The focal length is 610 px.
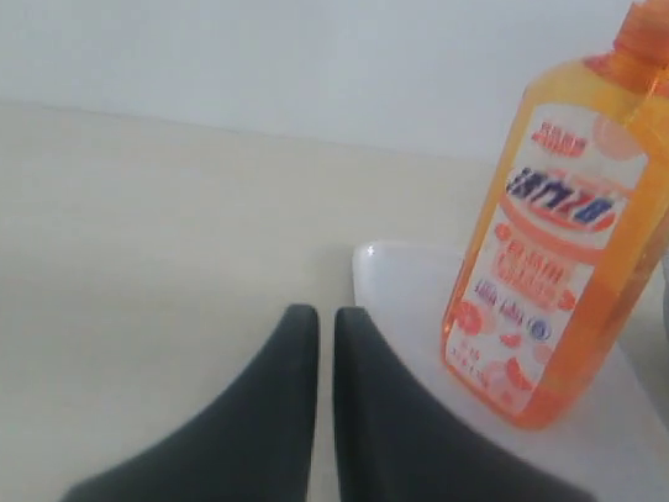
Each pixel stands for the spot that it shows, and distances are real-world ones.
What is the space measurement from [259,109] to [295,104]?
0.040 m

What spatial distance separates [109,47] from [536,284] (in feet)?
1.617

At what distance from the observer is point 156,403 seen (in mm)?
362

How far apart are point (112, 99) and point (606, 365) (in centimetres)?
53.6

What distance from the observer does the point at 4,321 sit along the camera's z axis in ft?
1.298

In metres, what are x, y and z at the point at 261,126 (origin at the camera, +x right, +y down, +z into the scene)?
(-0.082, -0.139, 0.672)

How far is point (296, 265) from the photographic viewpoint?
491mm

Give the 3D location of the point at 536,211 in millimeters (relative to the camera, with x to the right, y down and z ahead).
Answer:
(109, -22, 329)

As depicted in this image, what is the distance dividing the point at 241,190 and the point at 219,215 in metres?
0.051

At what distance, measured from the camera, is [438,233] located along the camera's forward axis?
56.5cm

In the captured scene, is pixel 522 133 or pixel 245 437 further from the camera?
pixel 522 133

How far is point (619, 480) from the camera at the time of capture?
370mm

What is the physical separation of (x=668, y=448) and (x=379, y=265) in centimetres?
23.3

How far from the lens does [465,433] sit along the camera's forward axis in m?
0.075

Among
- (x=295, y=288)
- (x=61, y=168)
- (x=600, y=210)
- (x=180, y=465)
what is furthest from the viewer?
(x=61, y=168)

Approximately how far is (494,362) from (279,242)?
212mm

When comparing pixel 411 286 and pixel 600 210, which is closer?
pixel 600 210

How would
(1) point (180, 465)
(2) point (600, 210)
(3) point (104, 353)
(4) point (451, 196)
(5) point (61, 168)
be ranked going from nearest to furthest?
(1) point (180, 465) < (2) point (600, 210) < (3) point (104, 353) < (5) point (61, 168) < (4) point (451, 196)

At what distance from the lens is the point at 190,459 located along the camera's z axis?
65mm

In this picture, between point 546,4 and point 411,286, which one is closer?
point 411,286

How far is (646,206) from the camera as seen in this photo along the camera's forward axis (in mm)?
292

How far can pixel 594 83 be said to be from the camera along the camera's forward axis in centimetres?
29.8

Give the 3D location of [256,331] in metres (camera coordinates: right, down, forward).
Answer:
(-0.054, 0.055, 0.424)
